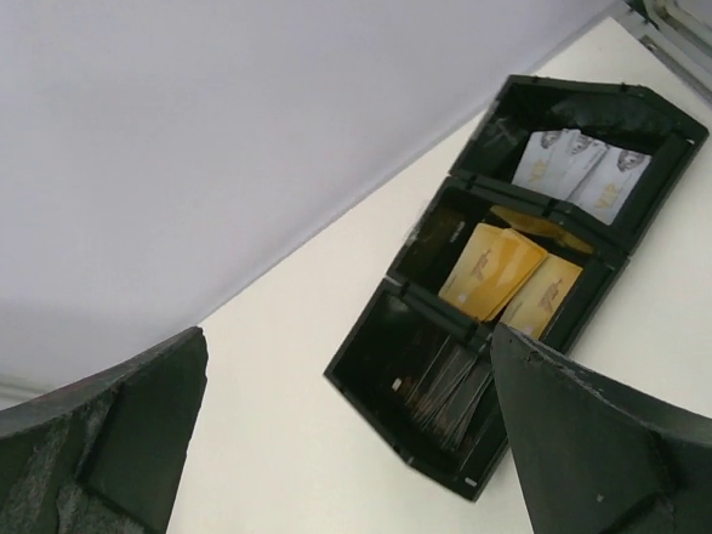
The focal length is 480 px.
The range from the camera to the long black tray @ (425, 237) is 48 cm.
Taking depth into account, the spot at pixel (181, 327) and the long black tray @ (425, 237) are 58 cm apart.
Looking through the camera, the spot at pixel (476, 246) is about 50 cm away.
